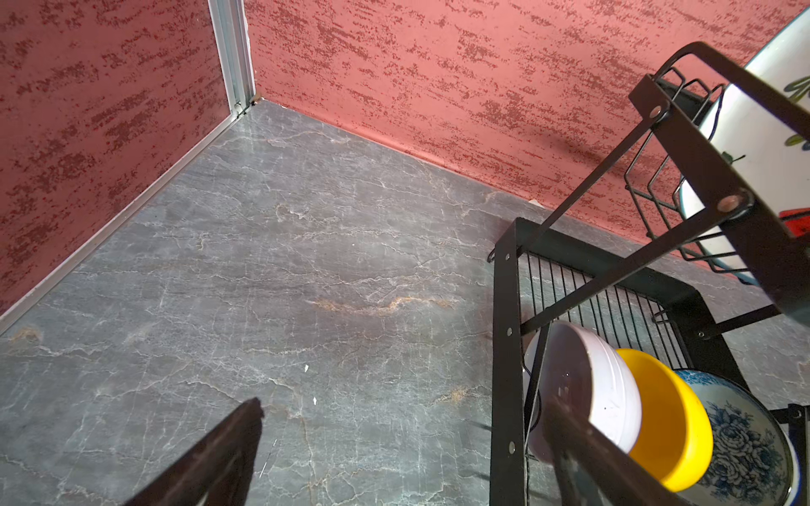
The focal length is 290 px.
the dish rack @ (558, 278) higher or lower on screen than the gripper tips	Higher.
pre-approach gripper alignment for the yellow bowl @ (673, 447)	Right 20.8 centimetres / down 13.3 centimetres.
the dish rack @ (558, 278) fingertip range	40.1 centimetres.
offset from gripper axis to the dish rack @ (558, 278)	Right 23.6 centimetres / down 13.5 centimetres.
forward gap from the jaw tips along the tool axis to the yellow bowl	6.7 centimetres.
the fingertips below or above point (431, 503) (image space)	Above.
